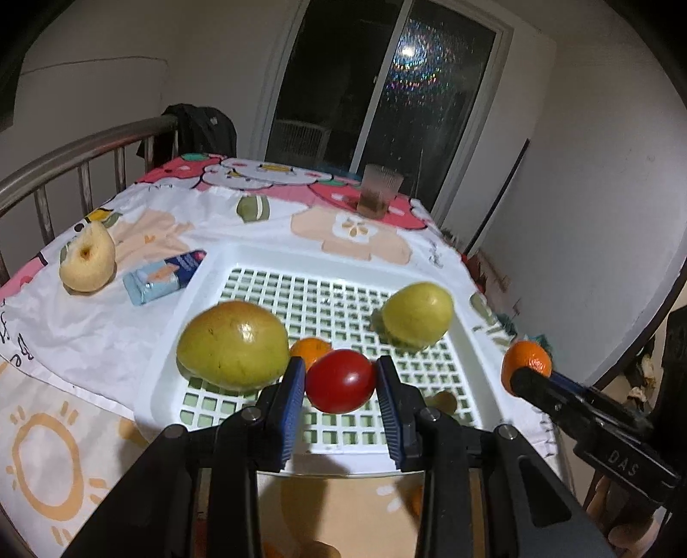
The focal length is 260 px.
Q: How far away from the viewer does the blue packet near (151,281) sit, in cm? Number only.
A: 23.2
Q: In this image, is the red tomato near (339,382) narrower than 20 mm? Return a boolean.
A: False
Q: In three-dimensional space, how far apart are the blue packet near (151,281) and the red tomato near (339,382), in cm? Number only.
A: 24.2
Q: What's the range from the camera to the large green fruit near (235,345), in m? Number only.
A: 0.159
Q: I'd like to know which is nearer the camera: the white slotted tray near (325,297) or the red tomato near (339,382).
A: red tomato
